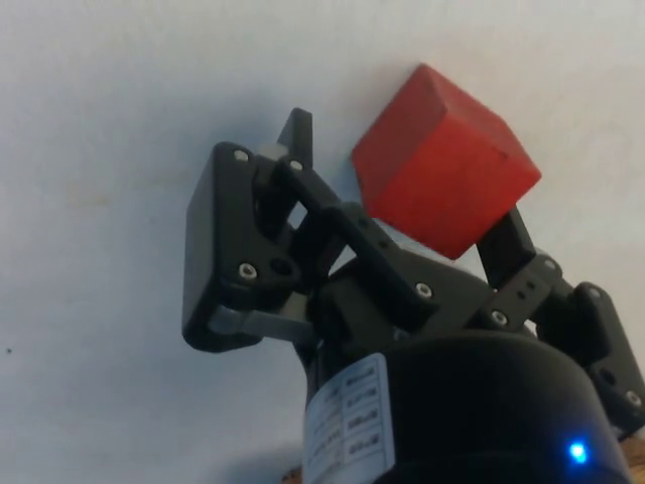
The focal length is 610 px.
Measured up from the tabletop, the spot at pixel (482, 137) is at 2.0 in.
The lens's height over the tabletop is 9.6 in.
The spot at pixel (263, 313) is 5.3 in above the tabletop.
